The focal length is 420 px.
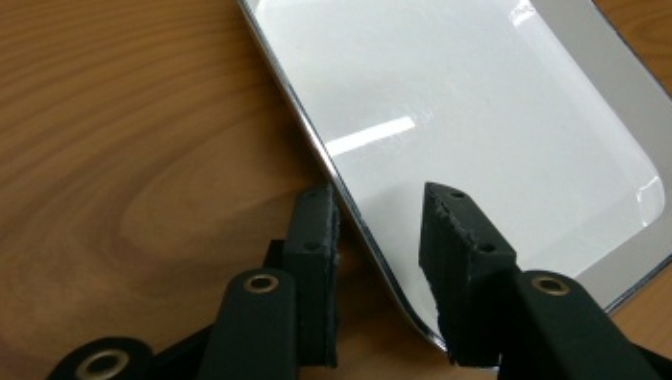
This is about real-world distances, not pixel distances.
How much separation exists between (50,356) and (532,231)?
143 millimetres

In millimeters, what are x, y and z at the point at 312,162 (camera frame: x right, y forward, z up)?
(-7, 131, 9)

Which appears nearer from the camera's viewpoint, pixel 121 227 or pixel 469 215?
pixel 469 215

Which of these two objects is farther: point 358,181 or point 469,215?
point 358,181

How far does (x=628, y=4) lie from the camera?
231 mm

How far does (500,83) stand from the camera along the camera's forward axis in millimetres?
171

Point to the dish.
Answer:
[473, 106]

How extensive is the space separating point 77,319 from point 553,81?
0.193 m

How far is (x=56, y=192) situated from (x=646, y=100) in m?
0.215

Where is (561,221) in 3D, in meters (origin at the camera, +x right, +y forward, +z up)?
(0.082, 0.149, -0.011)

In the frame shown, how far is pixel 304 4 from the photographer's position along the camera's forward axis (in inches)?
6.17

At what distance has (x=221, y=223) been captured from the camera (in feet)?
0.377

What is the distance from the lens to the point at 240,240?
4.50 inches

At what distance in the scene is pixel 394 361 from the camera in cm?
11.1

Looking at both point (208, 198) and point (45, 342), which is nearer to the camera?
point (45, 342)

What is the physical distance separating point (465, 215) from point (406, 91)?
0.082 meters

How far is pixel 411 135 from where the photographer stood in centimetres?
14.6

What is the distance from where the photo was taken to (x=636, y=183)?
168 mm
